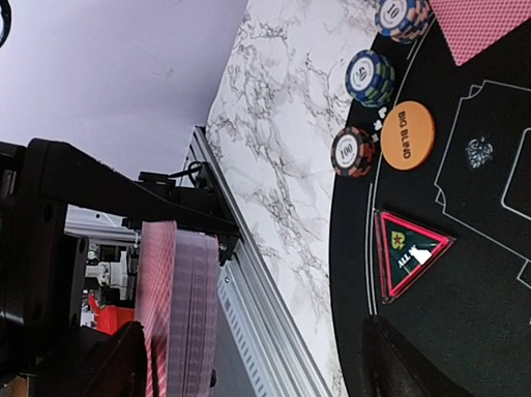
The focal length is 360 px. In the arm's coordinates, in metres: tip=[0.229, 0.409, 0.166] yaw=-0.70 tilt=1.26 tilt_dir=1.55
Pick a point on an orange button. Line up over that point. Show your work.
Orange button: at (409, 130)
Spot straight below the gripper: (254, 339)
Gap right in the image ≈ -0.040 m (measured in the arm's xy plane; from this camera angle, the point appears right of the landing spot)
Gap up in the image ≈ 0.116 m
Image right, in the arm's axes = (cos(yaw), sin(yaw)) = (cos(-0.70), sin(-0.70)) = (0.765, -0.644)
Image up, in the arm's axes = (-sin(yaw), cos(yaw)) = (0.644, 0.765)
Move = gap right × image right + gap up × image up = -0.040 × (0.765, -0.644) + 0.116 × (0.644, 0.765) = (0.044, 0.115) m
New position = tip + move = (0.229, 0.409) + (0.044, 0.115) = (0.273, 0.524) m
Distance to move = √(0.044² + 0.115²) = 0.123 m
Lined up to begin with (within 0.02 m)? 0.123 ≥ 0.02, so no
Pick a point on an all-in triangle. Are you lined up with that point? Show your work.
All-in triangle: at (409, 246)
Spot straight below the gripper: (254, 339)
Gap right in the image ≈ -0.056 m (measured in the arm's xy plane; from this camera angle, the point appears right of the landing spot)
Gap up in the image ≈ 0.038 m
Image right, in the arm's axes = (cos(yaw), sin(yaw)) = (cos(-0.70), sin(-0.70)) = (0.765, -0.644)
Image up, in the arm's axes = (-sin(yaw), cos(yaw)) = (0.644, 0.765)
Move = gap right × image right + gap up × image up = -0.056 × (0.765, -0.644) + 0.038 × (0.644, 0.765) = (-0.018, 0.065) m
New position = tip + move = (0.229, 0.409) + (-0.018, 0.065) = (0.211, 0.474) m
Distance to move = √((-0.018)² + 0.065²) = 0.067 m
Lined up (within 0.02 m)? 0.067 ≥ 0.02, so no
